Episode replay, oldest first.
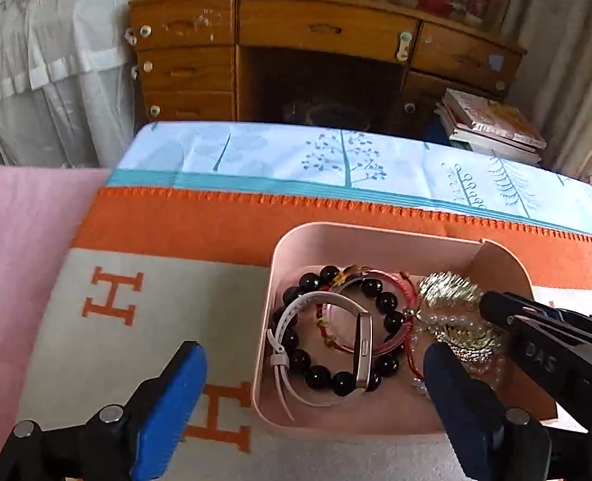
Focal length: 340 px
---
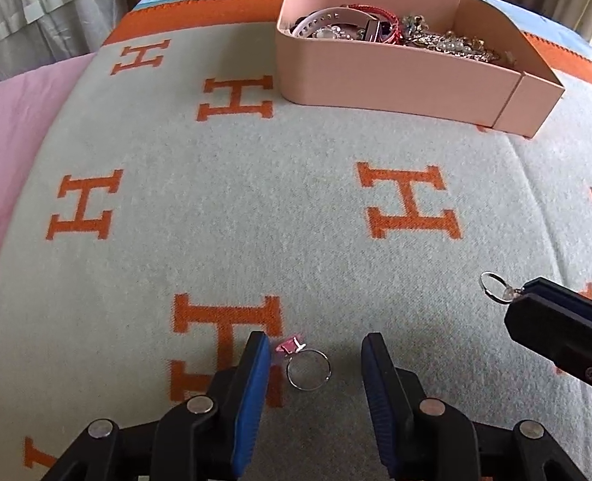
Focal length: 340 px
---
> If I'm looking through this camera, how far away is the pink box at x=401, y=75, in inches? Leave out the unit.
6.4
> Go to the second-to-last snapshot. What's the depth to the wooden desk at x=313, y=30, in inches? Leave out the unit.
31.3
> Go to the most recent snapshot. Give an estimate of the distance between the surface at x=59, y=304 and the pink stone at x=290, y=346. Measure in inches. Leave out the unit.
4.5
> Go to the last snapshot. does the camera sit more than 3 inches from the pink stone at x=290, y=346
Yes
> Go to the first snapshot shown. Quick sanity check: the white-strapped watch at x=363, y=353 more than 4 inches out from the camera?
Yes
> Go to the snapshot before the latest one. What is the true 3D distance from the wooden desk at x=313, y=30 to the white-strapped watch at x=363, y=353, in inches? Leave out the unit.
35.2
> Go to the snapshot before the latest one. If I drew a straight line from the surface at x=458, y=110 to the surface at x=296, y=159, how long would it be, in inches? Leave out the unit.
22.6
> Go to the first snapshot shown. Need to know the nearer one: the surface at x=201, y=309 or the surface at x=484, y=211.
surface at x=201, y=309
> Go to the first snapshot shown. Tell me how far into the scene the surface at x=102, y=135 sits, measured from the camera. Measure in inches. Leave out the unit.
38.9
